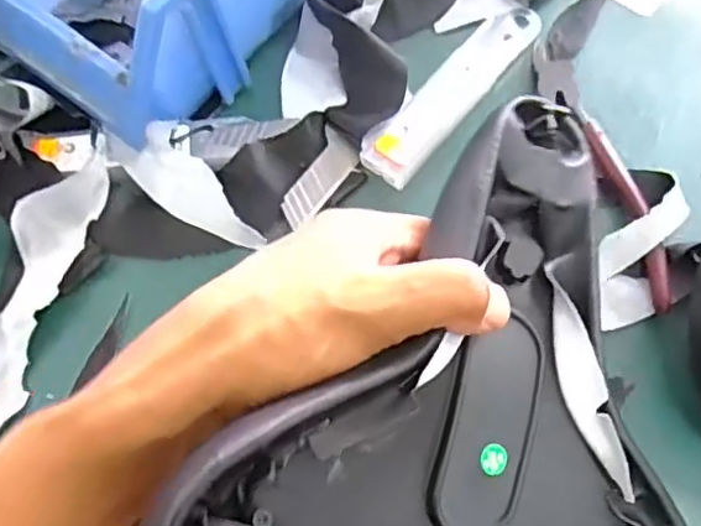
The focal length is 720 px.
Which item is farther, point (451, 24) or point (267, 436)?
point (451, 24)

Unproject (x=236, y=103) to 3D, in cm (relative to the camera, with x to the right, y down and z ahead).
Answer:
(-5.6, -8.1, 39.0)

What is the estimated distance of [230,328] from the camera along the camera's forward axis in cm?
20.7

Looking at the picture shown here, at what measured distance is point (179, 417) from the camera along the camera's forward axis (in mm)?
205

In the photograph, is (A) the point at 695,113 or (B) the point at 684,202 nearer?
(B) the point at 684,202

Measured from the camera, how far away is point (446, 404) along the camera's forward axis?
22.7 centimetres

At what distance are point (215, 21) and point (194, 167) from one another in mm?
67

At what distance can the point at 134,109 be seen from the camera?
0.35m

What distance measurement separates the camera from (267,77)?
1.295 ft

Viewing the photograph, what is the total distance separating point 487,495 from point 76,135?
0.887 ft

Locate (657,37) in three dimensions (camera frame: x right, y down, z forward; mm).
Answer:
(167, -122, 382)

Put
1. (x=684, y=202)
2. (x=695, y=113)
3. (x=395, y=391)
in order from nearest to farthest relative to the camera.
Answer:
(x=395, y=391), (x=684, y=202), (x=695, y=113)

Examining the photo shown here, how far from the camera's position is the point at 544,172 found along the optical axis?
257 mm

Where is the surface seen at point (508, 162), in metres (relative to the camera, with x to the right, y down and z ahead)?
(0.057, -0.035, 0.254)

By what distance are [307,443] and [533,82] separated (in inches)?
9.62

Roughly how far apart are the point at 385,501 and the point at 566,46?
0.27 meters

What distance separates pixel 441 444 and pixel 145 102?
0.21m

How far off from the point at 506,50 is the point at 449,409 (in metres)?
0.23

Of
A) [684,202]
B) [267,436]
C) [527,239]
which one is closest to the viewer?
[267,436]

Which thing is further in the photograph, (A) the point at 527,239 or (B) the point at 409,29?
(B) the point at 409,29

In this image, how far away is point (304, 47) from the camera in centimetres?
39.2

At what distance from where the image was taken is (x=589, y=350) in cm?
23.5

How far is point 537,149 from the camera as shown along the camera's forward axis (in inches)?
10.20
